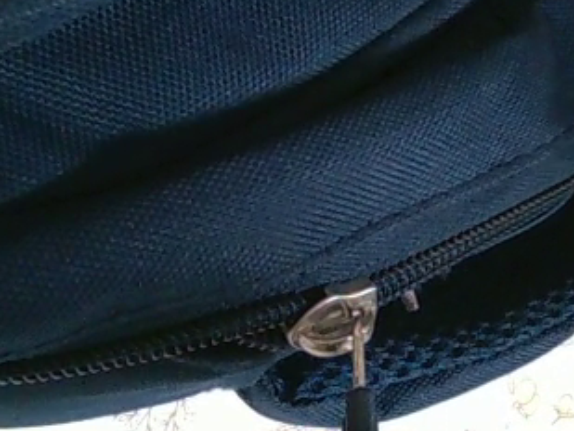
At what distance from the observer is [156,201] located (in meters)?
0.088

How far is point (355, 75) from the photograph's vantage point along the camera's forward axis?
0.094 meters

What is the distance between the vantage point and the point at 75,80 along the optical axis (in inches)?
3.19

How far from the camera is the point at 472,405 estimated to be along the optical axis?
8.76 inches

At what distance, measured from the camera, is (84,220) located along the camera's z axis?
87mm

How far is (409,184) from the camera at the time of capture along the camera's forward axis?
0.314 feet
